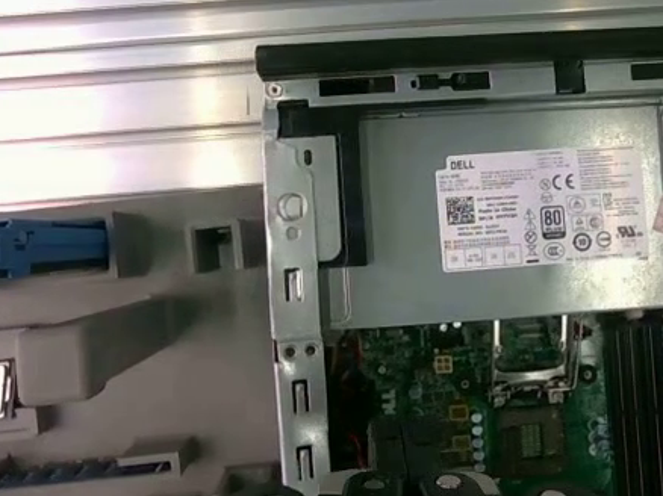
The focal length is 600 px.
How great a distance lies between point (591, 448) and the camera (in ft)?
1.17

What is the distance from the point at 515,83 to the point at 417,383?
0.20 metres

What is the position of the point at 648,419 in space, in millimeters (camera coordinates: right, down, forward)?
(188, 102, 350)

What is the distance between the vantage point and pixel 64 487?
378 mm

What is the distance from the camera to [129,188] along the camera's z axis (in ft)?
1.25

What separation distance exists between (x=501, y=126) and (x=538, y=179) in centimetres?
2.4

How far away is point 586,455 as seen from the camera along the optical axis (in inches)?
14.09

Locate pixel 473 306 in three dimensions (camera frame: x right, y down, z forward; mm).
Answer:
(52, 21, 219)

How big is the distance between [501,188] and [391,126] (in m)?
0.05

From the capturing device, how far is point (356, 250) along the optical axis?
20.9 cm

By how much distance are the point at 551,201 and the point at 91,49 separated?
1.005ft

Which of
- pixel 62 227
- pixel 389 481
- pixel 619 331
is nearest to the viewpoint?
pixel 389 481

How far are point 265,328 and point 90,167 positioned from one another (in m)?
0.15

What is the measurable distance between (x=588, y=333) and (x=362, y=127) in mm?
214

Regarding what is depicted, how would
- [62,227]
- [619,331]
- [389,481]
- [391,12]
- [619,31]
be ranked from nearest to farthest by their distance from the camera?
[389,481]
[619,31]
[62,227]
[619,331]
[391,12]

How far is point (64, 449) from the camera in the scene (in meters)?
0.38

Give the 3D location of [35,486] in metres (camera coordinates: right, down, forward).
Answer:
(-0.166, 0.134, 0.352)

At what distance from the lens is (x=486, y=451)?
14.09 inches

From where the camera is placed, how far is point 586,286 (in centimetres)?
21.7

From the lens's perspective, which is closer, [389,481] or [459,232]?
[389,481]

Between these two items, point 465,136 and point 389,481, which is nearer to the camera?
point 389,481

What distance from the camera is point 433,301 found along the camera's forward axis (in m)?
0.22
